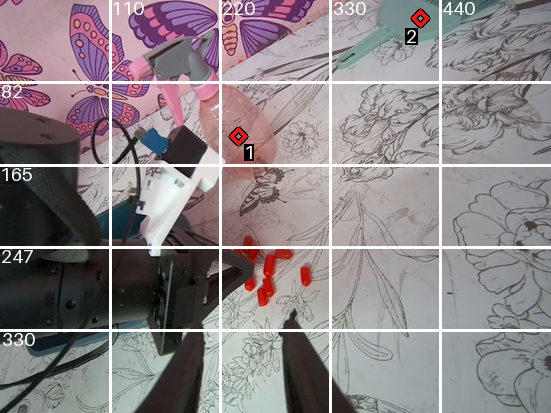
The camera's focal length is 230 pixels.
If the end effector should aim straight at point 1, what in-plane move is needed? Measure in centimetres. left 0.9 centimetres, up 2.9 centimetres
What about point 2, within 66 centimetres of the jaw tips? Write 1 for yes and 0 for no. 1
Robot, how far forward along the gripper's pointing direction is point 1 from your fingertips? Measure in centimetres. 21.9 centimetres
